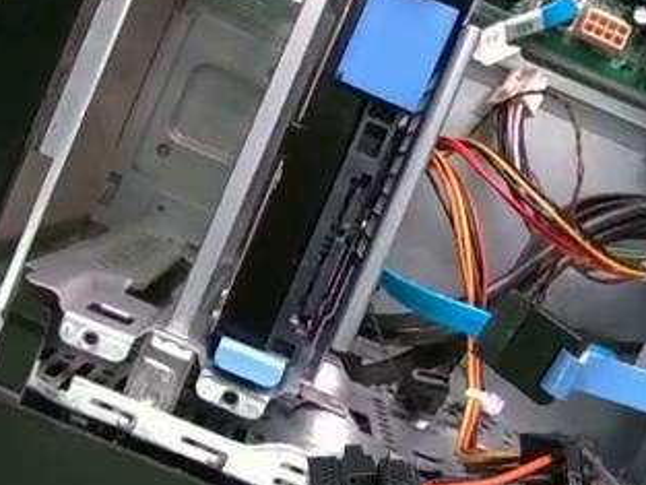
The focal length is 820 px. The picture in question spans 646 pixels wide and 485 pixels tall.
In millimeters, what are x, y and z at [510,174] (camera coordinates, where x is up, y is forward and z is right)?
(23, 273, 63)

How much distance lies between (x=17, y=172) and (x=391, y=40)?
90 millimetres

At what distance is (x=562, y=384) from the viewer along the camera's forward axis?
0.141 meters

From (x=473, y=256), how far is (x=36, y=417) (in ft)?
0.492

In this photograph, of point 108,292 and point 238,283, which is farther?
point 108,292

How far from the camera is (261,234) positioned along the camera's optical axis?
0.649ft

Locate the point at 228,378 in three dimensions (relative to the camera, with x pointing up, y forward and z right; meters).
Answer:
(-0.032, 0.197, -0.023)

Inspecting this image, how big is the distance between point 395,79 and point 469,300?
0.322 ft

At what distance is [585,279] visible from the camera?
350 mm

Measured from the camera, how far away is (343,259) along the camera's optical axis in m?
0.202

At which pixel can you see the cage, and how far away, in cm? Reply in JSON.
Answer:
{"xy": [178, 149], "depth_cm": 34.4}

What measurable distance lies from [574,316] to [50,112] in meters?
0.252

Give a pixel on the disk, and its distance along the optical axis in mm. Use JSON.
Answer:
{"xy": [333, 209], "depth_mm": 197}

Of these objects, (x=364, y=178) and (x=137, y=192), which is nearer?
(x=364, y=178)

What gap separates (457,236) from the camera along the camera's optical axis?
273 millimetres

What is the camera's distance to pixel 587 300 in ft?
1.162

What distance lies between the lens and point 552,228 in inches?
10.72

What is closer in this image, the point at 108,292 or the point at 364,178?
the point at 364,178

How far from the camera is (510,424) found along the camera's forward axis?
1.176ft
